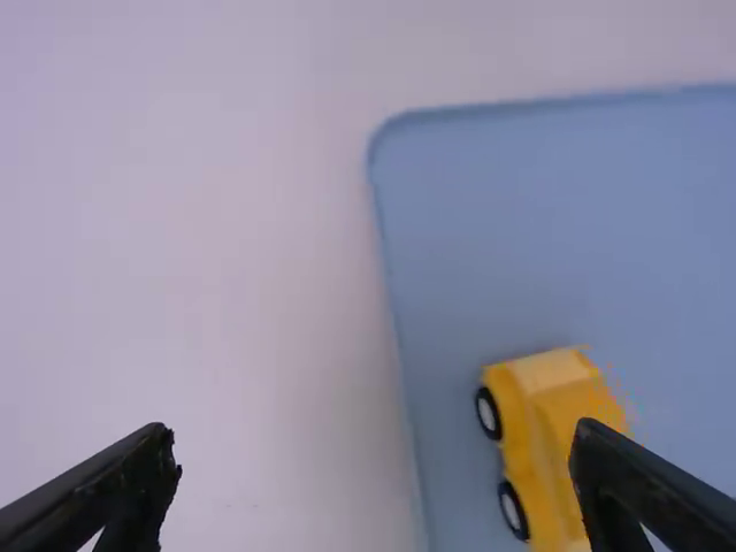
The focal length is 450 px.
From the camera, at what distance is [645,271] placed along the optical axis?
0.888 ft

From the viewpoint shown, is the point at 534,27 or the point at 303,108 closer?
the point at 303,108

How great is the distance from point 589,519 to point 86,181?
29.8 cm

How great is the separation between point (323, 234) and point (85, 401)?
0.159 meters

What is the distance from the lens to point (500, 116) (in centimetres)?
28.6

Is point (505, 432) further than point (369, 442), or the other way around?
point (369, 442)

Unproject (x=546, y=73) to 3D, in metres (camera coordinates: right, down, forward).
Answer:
(0.119, -0.140, 0.300)

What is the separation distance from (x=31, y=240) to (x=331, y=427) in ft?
0.666

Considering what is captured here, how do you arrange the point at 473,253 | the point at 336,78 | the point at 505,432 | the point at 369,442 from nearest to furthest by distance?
the point at 505,432 < the point at 369,442 < the point at 473,253 < the point at 336,78

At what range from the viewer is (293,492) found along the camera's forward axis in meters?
0.238

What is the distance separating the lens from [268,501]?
9.30 inches

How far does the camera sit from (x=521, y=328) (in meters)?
0.259

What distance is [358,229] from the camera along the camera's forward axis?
0.886ft

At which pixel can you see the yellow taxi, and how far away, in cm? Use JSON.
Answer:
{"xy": [541, 431], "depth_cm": 20.7}

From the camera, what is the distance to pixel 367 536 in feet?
0.772

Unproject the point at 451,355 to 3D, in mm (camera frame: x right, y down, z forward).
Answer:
(46, 42, 253)

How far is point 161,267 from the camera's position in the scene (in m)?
0.259

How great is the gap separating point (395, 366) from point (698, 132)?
25.2cm
